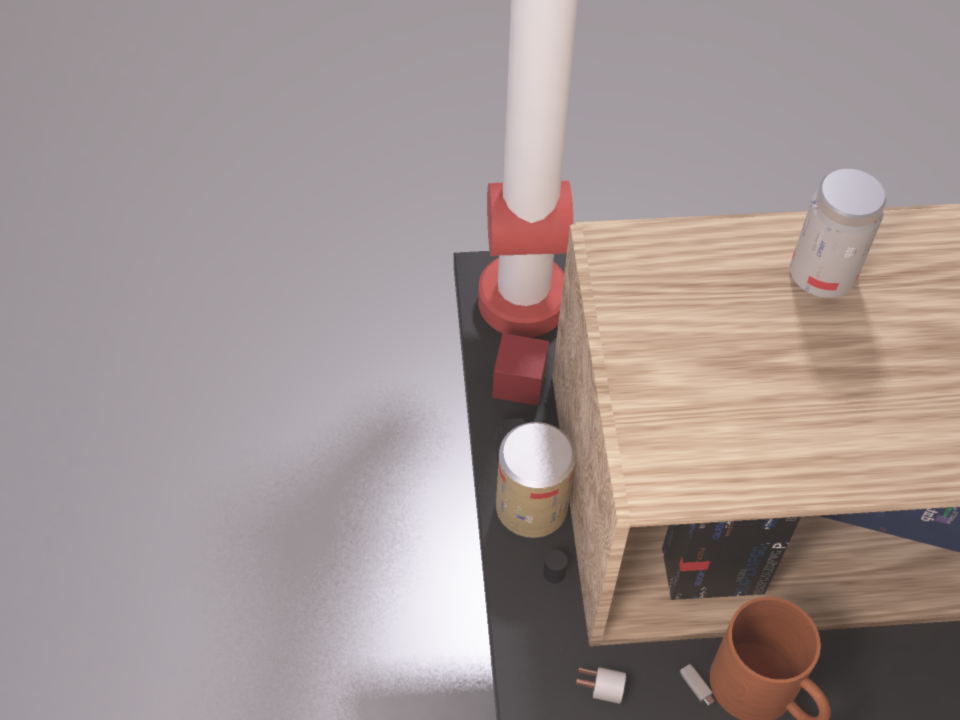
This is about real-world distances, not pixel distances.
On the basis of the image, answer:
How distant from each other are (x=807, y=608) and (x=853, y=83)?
5.271ft

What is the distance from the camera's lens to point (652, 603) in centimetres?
128.3

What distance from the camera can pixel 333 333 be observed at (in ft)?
7.320

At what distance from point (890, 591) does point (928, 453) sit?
0.804ft

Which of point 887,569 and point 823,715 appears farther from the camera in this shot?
point 887,569

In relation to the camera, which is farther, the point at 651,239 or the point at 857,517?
the point at 857,517

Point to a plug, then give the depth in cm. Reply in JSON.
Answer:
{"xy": [697, 684], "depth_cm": 123.9}

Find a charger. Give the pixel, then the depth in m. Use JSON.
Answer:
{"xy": [605, 684], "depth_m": 1.216}

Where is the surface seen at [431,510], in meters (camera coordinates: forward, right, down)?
(2.039, -0.075, 0.234)

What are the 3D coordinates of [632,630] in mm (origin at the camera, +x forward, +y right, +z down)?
(1267, 147, 262)

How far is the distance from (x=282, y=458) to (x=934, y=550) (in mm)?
1088

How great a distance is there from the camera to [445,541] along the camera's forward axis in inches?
79.09

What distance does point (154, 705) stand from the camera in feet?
6.071

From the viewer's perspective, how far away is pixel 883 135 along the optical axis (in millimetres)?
2532

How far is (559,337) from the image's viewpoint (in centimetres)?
136.8

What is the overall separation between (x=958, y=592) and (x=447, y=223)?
1.297 metres

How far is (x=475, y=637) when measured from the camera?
1.920 meters

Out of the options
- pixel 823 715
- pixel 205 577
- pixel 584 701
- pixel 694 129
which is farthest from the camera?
pixel 694 129

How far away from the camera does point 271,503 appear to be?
2.040 meters
